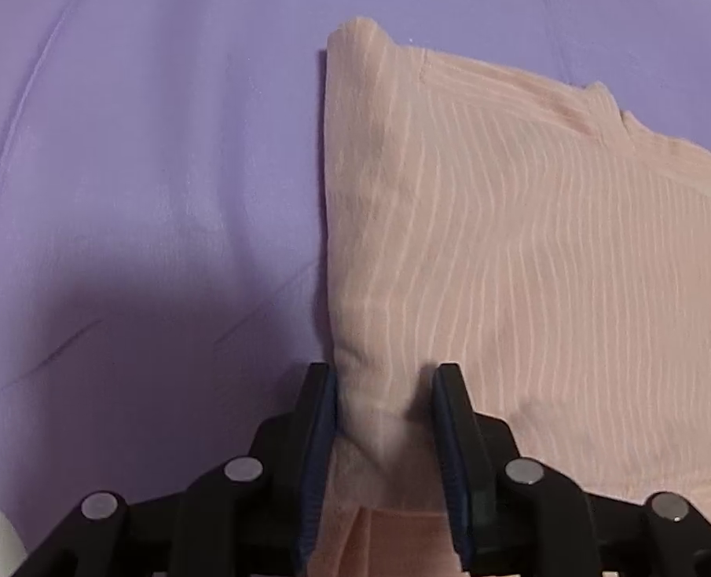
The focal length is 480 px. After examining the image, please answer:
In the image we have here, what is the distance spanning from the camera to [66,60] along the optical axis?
139 millimetres

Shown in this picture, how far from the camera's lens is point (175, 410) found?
0.395ft

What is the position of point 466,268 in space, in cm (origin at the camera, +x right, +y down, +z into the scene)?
(3.4, -0.6, 14.7)

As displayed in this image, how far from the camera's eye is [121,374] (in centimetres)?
11.9

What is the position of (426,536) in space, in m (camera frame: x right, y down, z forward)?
(0.018, 0.068, 0.119)

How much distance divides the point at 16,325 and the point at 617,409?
19.5 cm

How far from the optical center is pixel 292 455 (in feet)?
0.28

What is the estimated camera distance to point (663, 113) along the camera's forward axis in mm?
232

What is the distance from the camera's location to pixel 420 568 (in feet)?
0.38

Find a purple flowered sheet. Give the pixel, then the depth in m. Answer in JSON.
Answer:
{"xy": [35, 100], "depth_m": 0.132}

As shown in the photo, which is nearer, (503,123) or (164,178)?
(164,178)

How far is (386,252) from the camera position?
14.0 cm

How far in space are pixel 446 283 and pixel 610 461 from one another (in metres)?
0.09

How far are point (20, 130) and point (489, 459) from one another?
0.550 ft

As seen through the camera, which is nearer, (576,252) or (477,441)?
(477,441)

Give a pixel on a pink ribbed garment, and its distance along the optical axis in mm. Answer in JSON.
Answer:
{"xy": [553, 255], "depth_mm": 162}

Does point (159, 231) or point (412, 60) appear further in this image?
point (412, 60)

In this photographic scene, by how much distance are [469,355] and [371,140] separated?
74 millimetres

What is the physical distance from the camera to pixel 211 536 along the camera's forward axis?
65 mm
